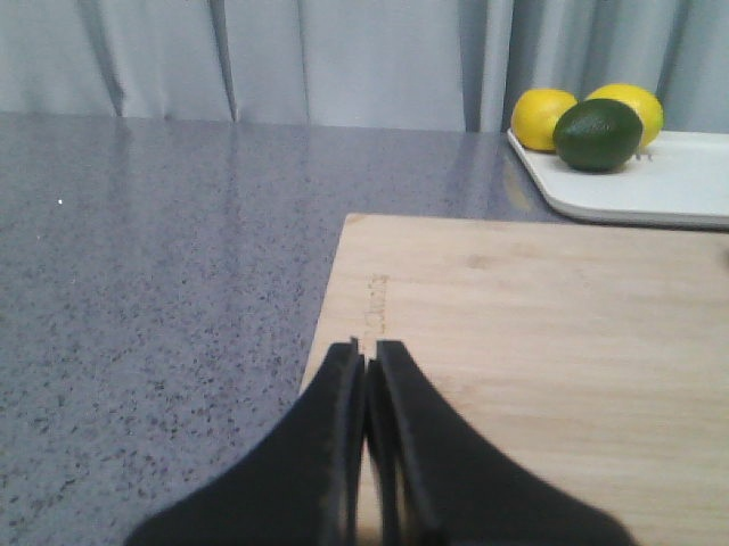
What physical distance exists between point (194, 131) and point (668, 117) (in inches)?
22.56

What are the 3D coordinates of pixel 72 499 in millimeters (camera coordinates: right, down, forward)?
(-95, 82, 182)

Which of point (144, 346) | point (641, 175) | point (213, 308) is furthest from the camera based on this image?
point (641, 175)

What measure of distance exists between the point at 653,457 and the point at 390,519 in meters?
0.14

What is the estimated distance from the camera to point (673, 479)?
178 mm

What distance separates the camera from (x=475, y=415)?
0.20 meters

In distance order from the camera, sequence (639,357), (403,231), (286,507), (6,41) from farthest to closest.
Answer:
(6,41) > (403,231) > (639,357) > (286,507)

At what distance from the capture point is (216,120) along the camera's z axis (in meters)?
0.68

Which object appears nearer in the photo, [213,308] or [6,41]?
[213,308]

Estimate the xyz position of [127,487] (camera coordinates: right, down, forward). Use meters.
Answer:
(-0.079, 0.080, 0.187)

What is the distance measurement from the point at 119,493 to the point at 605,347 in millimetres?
197

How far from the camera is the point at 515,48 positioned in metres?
0.66

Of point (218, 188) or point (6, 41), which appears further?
point (6, 41)

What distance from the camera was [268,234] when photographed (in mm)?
378

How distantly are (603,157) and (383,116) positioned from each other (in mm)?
269

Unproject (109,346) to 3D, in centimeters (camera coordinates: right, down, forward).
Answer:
(-11.7, 4.5, 25.8)

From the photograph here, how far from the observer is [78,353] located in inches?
9.92

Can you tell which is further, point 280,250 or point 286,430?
point 280,250

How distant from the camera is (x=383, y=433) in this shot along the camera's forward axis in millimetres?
100

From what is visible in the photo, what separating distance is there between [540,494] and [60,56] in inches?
28.77

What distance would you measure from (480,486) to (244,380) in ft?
0.61

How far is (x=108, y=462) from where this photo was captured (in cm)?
19.6

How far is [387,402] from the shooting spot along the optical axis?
0.314ft
